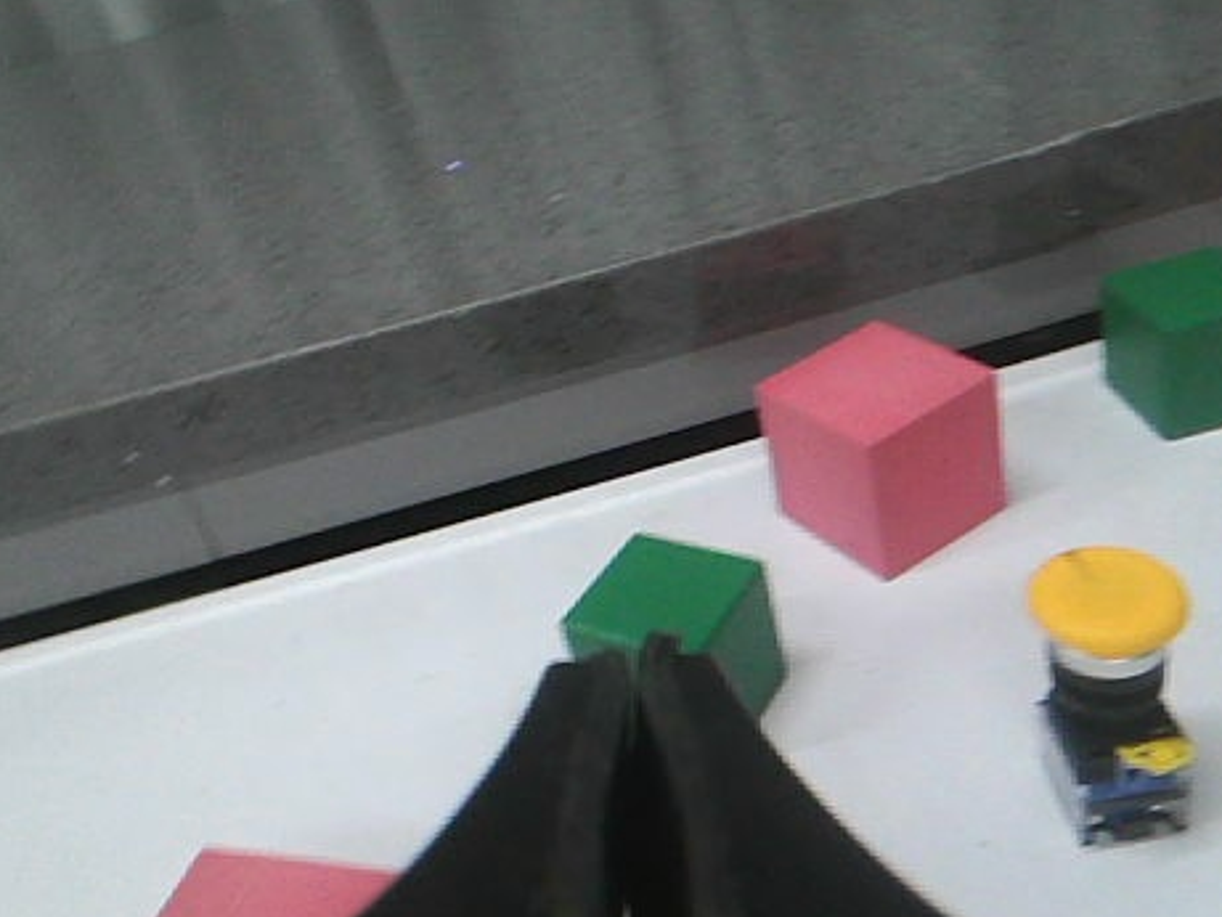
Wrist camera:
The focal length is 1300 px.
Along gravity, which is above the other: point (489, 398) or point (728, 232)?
point (728, 232)
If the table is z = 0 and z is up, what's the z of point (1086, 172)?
8.0 centimetres
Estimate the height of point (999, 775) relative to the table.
0.0 centimetres
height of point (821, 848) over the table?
23.5 centimetres
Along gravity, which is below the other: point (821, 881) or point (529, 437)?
point (529, 437)
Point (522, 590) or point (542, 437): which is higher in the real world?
point (542, 437)
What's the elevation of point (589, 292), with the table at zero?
8.8 centimetres
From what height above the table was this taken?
30.4 centimetres
